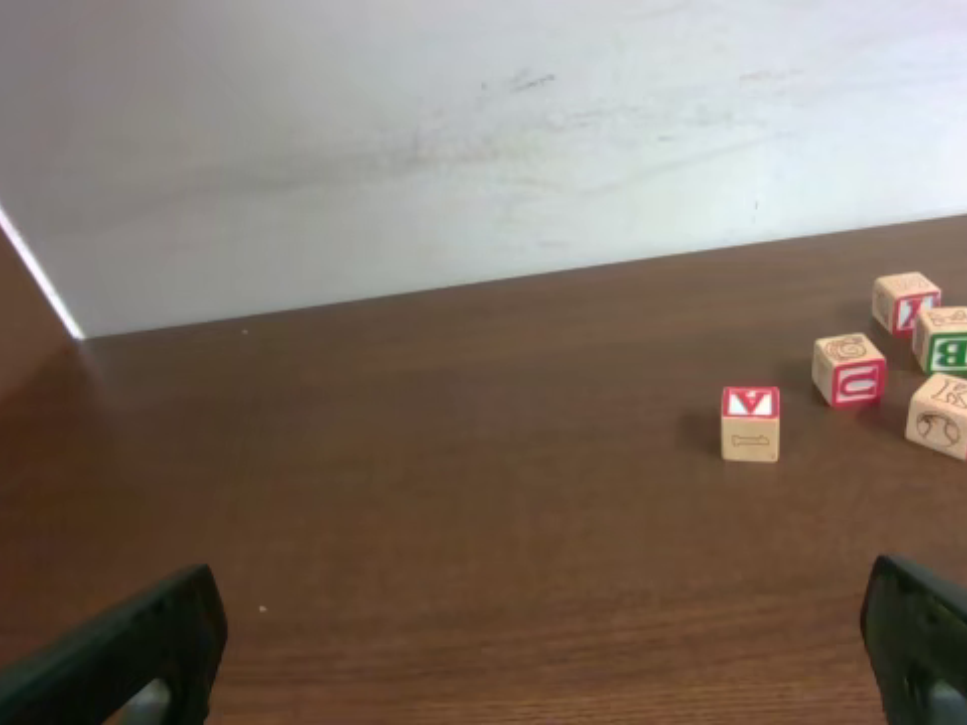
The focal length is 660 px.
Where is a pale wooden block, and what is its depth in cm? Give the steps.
Pixel: (905, 293)
Edge pixels: (878, 322), (921, 277)
Size in the image = √((921 - 878)² + (322 - 277)²) = 62 px
Physical size ≈ 4.0 cm
Distance = focal length × physical size / size in the image = 660 × 4.0 / 62 = 42.6 cm
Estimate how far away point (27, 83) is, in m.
0.574
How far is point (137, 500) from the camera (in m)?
0.429
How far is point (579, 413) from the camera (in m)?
0.431
